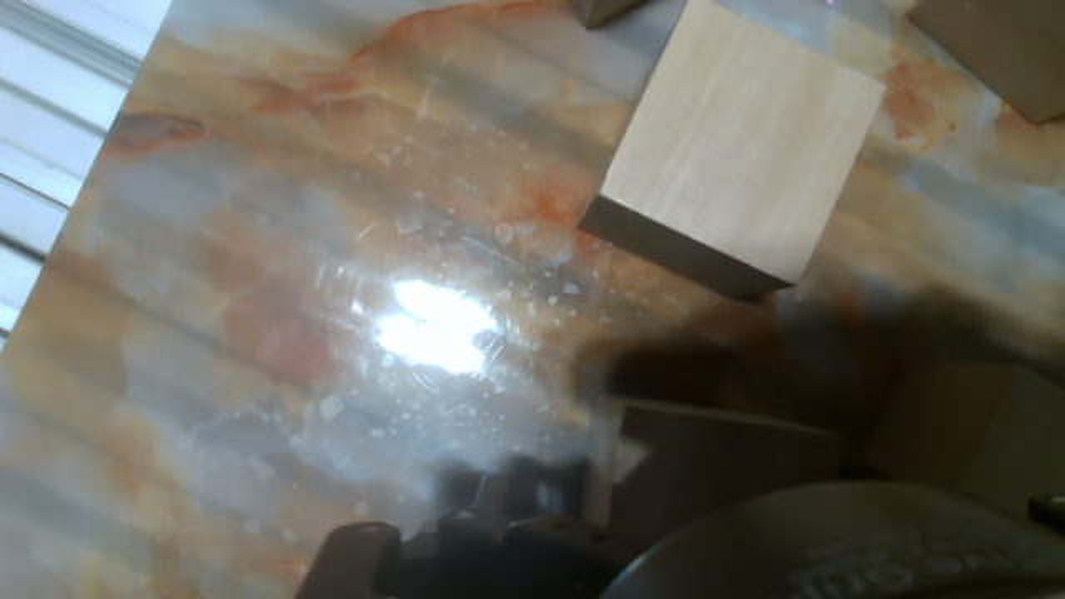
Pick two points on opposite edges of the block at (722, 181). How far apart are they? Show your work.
Actual size ~ 7.5 cm
Opposite edges: (679, 273), (790, 42)
Size in pixels = sqrt((790 - 679)**2 + (273 - 42)**2) = 256 px
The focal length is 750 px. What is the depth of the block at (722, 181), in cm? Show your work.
Distance from the camera = focal length * actual size / size in pixels = 750 * 7.5 / 256 = 22.0 cm
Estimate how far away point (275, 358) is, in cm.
24.9
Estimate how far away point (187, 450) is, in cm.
24.6
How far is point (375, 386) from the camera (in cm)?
25.0
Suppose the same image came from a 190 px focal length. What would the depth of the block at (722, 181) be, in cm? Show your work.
Distance from the camera = focal length * actual size / size in pixels = 190 * 7.5 / 256 = 5.6 cm
